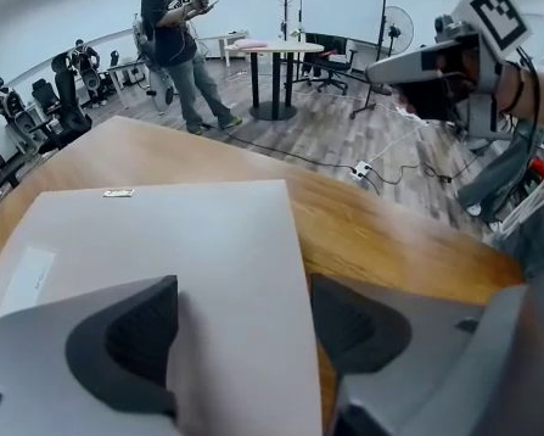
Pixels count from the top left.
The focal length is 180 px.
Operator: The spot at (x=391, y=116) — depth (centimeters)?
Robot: 204.8 centimeters.
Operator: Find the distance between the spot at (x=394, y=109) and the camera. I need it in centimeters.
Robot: 223.5 centimeters.
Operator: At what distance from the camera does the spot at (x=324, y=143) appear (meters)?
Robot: 1.582 meters.
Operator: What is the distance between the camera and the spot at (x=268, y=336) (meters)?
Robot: 0.089 meters.
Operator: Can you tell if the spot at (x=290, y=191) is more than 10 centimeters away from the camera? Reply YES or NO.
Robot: YES.
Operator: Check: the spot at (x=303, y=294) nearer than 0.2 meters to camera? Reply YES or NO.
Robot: YES.
